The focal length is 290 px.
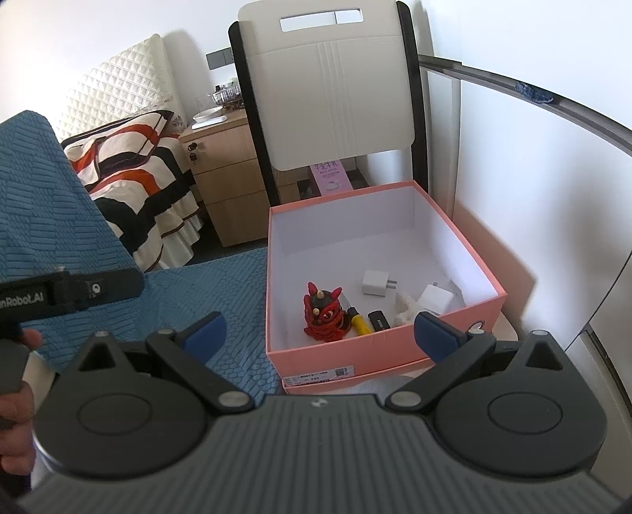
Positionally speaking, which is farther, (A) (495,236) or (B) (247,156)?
(B) (247,156)

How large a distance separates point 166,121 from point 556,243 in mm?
1422

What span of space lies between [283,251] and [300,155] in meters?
0.204

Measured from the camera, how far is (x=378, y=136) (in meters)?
0.546

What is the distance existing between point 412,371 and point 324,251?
1.074 ft

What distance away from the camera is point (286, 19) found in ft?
1.428

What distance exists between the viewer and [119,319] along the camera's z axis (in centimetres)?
52.2

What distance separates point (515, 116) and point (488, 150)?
0.090 meters

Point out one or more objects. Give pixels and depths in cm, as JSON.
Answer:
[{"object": "pink box", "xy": [339, 356], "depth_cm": 33.1}, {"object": "white charger", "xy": [375, 283], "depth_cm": 50.0}, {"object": "wooden drawer cabinet", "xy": [229, 174], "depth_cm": 109.7}, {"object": "blue textured cover", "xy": [221, 285], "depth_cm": 59.3}, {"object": "white folding chair", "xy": [331, 91], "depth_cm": 48.8}, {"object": "yellow stick", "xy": [361, 324], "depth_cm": 44.8}]

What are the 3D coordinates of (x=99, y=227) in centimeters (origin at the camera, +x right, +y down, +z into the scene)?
(-50.0, -4.3, 52.1)

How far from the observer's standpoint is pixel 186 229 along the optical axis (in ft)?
3.494

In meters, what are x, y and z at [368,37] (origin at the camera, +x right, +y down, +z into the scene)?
(0.084, -0.384, 0.437)

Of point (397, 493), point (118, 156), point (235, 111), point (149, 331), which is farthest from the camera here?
point (235, 111)

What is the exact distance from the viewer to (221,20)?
1.026 m

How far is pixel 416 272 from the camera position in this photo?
53.3cm

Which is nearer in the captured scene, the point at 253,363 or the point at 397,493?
the point at 397,493

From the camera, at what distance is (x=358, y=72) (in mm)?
474

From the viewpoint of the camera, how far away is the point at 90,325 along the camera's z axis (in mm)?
435
